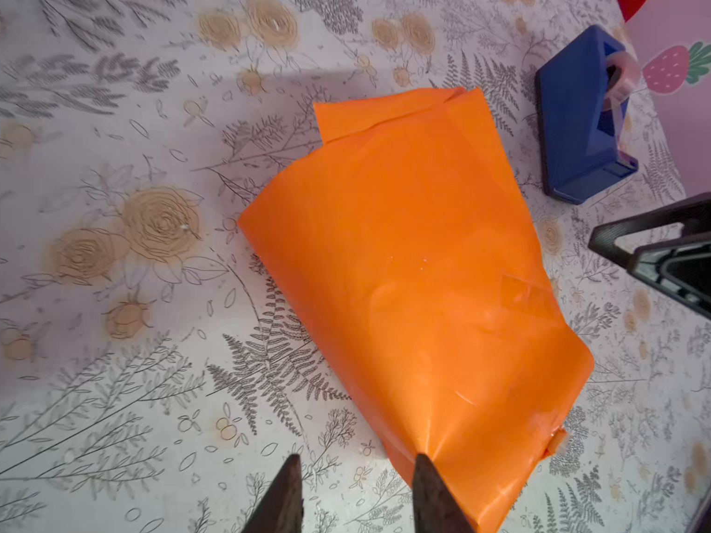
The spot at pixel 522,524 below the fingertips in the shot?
Yes.
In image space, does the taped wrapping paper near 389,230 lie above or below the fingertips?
The taped wrapping paper near 389,230 appears above the fingertips in the image.
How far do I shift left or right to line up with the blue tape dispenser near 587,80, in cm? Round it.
Probably 23 centimetres right.
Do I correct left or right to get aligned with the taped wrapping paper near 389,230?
Going by the photo, right.
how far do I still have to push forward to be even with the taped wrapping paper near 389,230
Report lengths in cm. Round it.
8 centimetres along the approach axis.
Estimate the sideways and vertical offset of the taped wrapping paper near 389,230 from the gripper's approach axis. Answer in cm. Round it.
You'd move 1 centimetre right and 4 centimetres up.
